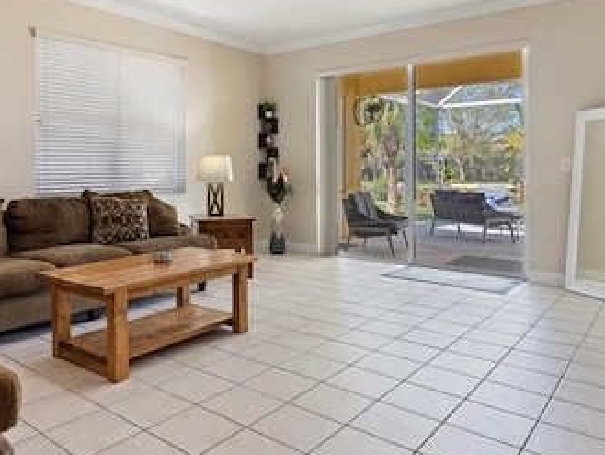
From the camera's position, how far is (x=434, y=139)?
19.9ft

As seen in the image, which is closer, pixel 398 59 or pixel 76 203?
pixel 76 203

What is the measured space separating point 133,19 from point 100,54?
1.94 feet

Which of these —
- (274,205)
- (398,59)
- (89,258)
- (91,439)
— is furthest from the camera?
(274,205)

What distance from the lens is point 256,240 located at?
6816mm

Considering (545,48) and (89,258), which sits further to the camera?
(545,48)

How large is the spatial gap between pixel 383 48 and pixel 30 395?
16.6 feet

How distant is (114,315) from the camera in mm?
2535

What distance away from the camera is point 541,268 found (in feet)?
17.3

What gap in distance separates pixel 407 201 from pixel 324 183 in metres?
1.08

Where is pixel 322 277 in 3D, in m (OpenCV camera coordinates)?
(0.17, 0.49, 5.33)

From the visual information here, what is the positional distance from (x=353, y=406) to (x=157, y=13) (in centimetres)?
437

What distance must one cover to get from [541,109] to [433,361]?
3136 millimetres

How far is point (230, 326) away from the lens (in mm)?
3490

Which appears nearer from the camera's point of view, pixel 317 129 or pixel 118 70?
pixel 118 70

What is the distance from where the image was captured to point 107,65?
467cm

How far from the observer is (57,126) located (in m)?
4.31

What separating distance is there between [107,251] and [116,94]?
1850 mm

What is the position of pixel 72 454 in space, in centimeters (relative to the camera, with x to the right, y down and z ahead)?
(-91, 88, 194)

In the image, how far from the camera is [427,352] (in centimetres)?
323

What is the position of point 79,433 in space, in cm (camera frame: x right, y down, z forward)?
(-94, 86, 209)

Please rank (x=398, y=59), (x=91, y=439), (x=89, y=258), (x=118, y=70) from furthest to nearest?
(x=398, y=59), (x=118, y=70), (x=89, y=258), (x=91, y=439)

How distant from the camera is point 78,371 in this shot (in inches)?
107
